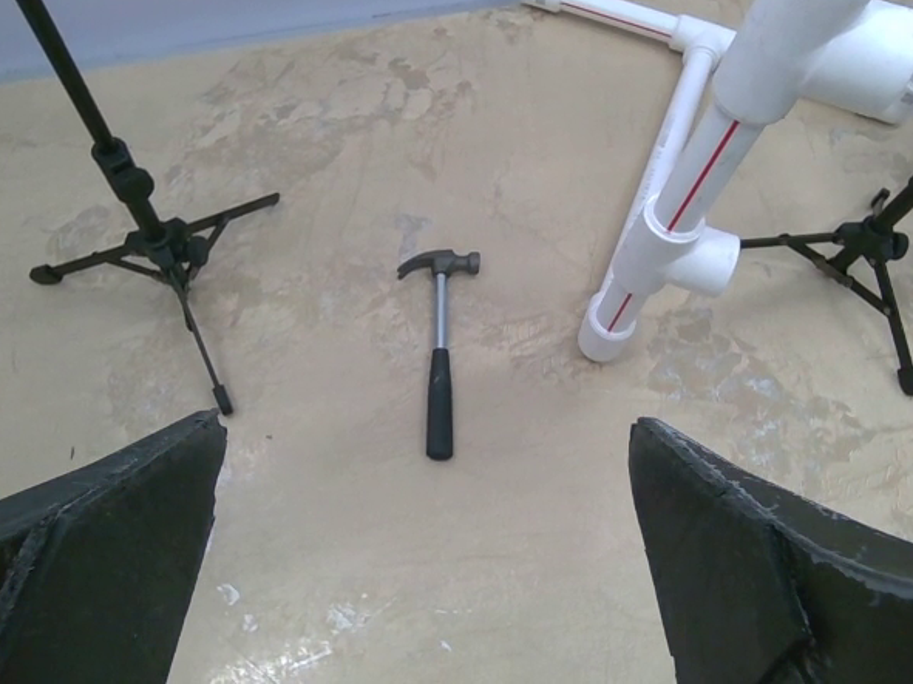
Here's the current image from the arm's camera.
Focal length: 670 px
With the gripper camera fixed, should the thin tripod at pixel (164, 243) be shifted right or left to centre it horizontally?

right

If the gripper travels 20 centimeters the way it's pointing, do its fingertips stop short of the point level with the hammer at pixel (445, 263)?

yep

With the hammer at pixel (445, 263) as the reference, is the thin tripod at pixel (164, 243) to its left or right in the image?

left

